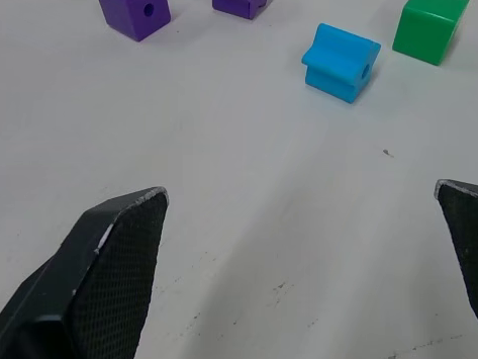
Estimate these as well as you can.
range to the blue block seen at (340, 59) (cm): 20
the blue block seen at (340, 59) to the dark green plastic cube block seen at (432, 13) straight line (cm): 6
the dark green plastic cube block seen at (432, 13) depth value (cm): 21
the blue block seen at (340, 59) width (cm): 4
